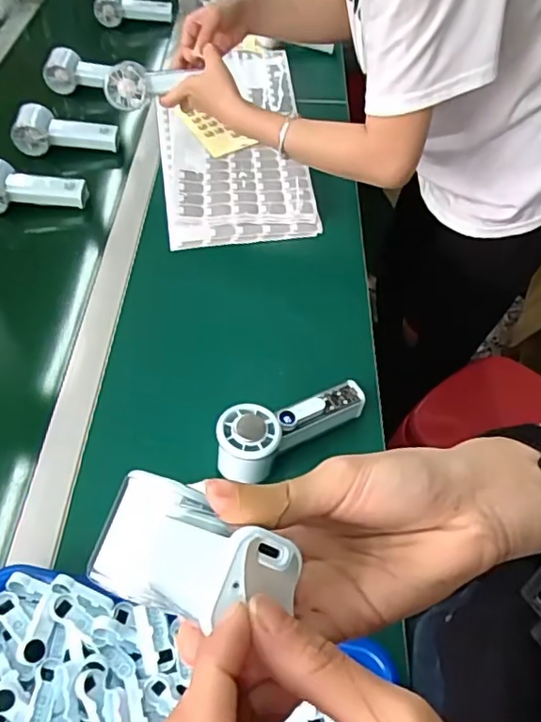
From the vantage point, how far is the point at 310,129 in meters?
0.707

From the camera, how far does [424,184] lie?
951 mm

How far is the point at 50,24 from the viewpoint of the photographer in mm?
1324

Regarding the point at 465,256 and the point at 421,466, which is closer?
the point at 421,466

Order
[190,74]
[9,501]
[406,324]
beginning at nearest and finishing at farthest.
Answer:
[9,501], [190,74], [406,324]

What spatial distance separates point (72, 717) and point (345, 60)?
109.6cm

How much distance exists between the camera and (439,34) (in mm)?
598

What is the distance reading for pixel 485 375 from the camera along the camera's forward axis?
1009 millimetres

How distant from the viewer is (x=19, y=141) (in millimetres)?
896

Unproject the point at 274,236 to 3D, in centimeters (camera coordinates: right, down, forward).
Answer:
(0.5, -16.7, 78.3)

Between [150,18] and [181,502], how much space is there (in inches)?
48.70

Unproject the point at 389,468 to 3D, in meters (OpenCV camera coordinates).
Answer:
(0.045, 0.041, 0.221)

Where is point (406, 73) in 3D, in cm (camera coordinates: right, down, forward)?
(14.3, -30.1, 61.1)

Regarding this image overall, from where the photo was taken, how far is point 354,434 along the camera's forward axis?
58.9 cm

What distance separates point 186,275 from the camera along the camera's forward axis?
77.4 cm

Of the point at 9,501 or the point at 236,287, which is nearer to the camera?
the point at 9,501

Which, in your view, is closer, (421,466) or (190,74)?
(421,466)

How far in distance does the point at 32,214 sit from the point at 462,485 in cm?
77.1

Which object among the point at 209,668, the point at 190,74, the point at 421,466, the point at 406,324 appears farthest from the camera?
the point at 406,324

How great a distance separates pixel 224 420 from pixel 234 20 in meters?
0.585

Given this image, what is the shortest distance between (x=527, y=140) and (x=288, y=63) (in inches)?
19.76

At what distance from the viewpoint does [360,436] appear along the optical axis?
0.588 meters

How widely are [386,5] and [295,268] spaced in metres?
0.326
